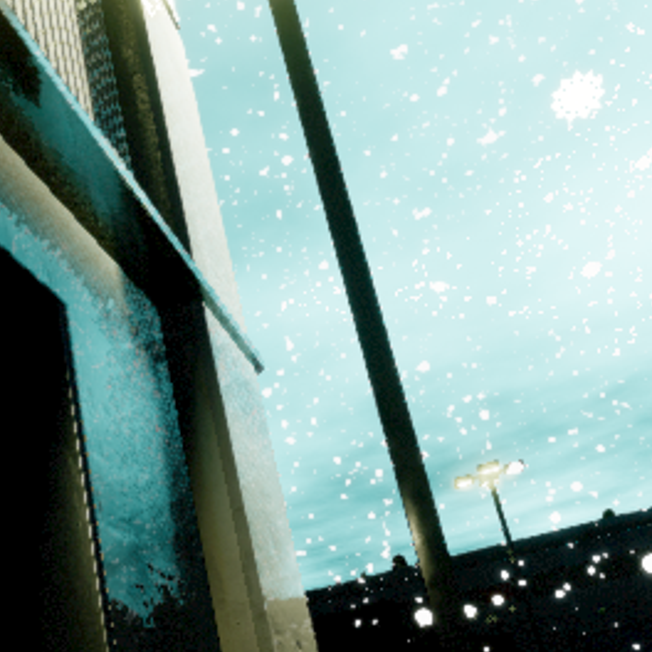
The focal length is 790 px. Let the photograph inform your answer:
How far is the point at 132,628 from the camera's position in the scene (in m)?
2.32

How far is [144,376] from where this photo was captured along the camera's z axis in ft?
10.8

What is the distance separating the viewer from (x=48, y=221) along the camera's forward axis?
2.81 meters

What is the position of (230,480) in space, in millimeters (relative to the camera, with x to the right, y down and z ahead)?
(-430, 690, 3400)

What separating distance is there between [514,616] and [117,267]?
163 ft

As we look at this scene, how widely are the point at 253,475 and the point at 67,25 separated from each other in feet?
7.36

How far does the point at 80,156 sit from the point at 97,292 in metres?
0.51

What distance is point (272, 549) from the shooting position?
3.64m

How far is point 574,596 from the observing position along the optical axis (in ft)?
157

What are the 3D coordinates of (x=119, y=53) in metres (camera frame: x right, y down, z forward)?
(-1.14, -1.41, 4.51)

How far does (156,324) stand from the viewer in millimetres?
3710

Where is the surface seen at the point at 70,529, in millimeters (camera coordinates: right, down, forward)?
(-801, 633, 2316)

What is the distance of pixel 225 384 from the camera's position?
3.77 meters

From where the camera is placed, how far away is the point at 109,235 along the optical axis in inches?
128

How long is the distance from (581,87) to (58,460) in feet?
5.85

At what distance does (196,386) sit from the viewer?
11.8ft
